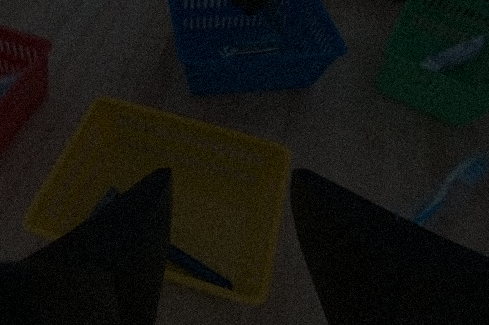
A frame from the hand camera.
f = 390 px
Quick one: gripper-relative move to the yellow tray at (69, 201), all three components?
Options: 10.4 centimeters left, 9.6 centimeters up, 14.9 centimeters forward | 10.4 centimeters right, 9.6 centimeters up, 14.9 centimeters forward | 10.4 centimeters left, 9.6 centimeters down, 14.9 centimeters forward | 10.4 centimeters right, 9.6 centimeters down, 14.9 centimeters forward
10.4 centimeters left, 9.6 centimeters down, 14.9 centimeters forward
